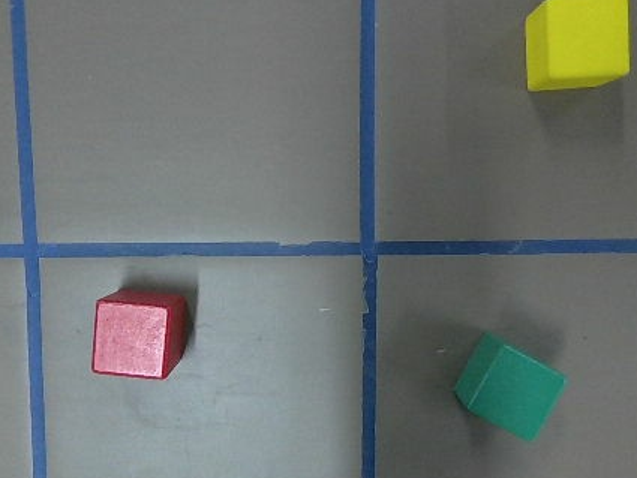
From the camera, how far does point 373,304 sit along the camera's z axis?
493 mm

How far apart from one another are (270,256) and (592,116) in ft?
0.796

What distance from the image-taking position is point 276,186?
1.600 feet

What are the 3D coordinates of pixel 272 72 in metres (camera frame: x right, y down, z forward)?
(-0.032, -0.114, 0.483)

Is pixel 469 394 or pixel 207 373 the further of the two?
pixel 207 373

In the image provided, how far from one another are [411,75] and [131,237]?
22.5cm

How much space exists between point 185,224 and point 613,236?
301 millimetres

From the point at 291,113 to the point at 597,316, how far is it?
0.259 m

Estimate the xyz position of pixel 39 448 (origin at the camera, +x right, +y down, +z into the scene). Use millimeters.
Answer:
(-204, 153, 496)

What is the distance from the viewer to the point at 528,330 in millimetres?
495

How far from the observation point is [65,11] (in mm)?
479

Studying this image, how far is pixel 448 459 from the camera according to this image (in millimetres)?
500

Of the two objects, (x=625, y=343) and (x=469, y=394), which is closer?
(x=469, y=394)

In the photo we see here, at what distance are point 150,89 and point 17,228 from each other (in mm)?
136

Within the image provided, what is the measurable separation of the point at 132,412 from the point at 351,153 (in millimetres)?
243

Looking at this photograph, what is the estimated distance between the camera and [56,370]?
0.494 m

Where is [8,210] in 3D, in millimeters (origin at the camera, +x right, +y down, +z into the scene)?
(-218, -20, 486)

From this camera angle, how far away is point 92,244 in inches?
19.24

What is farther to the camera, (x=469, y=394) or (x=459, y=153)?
(x=459, y=153)

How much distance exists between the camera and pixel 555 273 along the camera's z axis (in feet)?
1.617

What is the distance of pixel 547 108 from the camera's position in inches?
19.16
